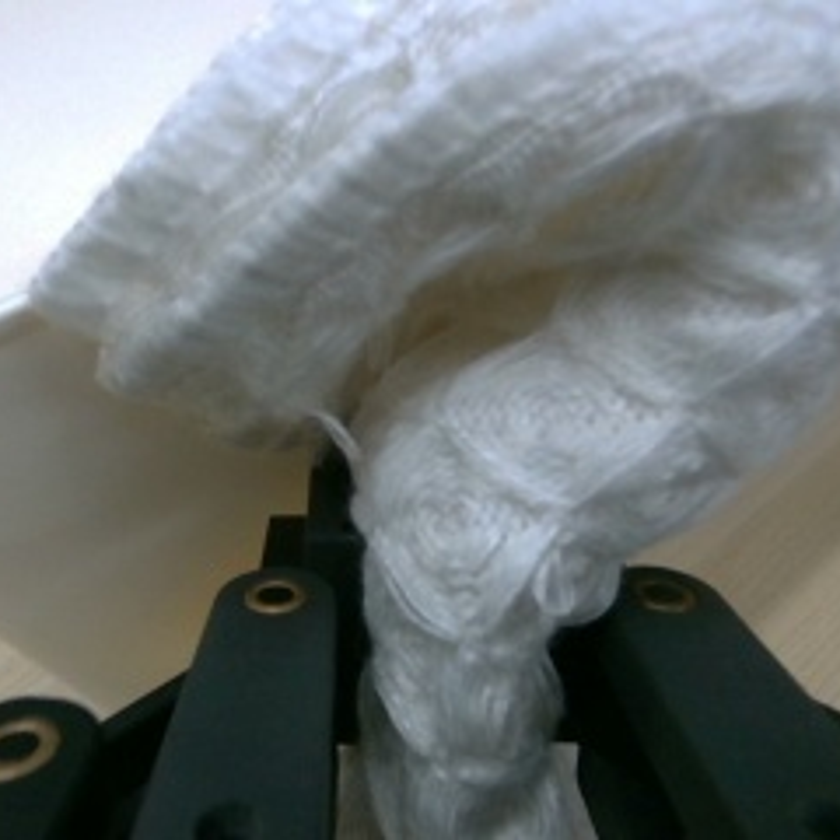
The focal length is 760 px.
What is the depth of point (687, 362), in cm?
6.3
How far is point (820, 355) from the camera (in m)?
0.06
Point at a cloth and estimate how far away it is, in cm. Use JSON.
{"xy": [530, 435], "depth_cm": 6.7}
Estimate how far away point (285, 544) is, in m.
0.09
